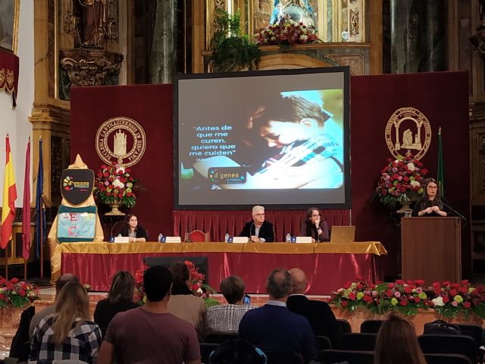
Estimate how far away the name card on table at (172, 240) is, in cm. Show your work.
Opposite edges: (164, 239), (181, 239)
Real size ≈ 22.0 cm
Apparent size = 181 − 164 = 17 px
Focal length ≈ 860 px
Depth = focal length × real size ÷ apparent size = 860 × 22.0 ÷ 17 = 1112.9 cm
